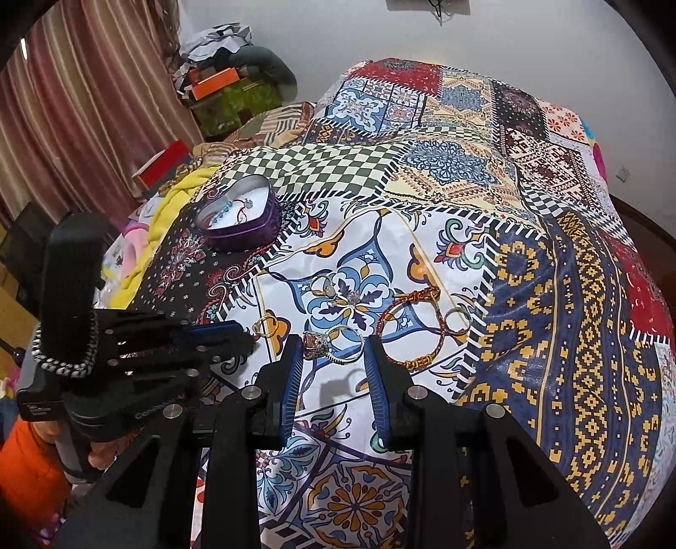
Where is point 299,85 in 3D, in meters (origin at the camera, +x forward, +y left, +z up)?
(1.366, 0.196, 1.279)

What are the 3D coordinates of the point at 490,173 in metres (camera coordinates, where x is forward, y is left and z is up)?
(0.282, -0.217, 0.142)

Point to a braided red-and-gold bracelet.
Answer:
(402, 334)

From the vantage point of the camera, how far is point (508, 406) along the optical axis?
9.9 centimetres

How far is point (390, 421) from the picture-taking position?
68 millimetres

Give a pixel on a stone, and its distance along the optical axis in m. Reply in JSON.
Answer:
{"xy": [314, 346], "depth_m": 0.188}

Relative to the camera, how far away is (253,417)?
2.70 inches

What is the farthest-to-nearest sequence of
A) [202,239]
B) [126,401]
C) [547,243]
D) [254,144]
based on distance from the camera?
[254,144] → [202,239] → [547,243] → [126,401]

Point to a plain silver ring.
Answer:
(459, 321)

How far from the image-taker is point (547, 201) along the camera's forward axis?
23.9 cm

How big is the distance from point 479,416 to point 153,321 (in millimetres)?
213

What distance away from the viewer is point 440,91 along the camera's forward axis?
19.21 inches

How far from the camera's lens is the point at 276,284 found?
228mm

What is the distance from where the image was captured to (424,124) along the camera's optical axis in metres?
0.447

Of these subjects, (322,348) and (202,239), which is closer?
(322,348)

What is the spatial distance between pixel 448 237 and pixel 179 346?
227mm

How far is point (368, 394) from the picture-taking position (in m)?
0.160

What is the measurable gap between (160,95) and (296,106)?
113.7 centimetres

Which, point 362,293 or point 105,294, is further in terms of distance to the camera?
point 105,294

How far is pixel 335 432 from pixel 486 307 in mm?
143
